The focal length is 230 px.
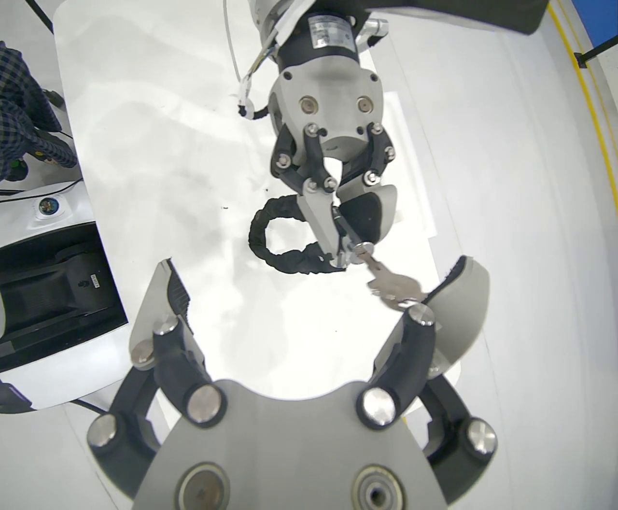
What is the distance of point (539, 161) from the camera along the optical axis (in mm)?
1387

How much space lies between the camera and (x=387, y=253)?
48.4 centimetres

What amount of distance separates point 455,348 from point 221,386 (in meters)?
0.07

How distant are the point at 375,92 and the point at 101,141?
0.46 m

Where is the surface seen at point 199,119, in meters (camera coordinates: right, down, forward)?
(-0.183, -0.229, 0.408)

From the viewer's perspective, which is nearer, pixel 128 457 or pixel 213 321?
pixel 128 457

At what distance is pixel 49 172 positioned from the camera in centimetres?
78.2

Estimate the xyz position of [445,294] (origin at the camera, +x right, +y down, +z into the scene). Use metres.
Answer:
(0.048, 0.016, 0.074)

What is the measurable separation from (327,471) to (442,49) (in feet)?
6.12

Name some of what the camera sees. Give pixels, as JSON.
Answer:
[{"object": "black sheathed cable", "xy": [258, 237]}]

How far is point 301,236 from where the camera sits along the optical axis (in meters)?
0.44

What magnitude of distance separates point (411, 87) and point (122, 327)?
63.70 inches

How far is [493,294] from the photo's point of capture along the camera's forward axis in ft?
4.18

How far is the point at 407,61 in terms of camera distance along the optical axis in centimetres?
117.8

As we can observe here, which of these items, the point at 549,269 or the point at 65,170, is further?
the point at 549,269

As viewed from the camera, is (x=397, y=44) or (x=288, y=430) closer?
(x=288, y=430)

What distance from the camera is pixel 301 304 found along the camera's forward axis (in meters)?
0.44

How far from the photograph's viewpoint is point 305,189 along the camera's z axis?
149mm
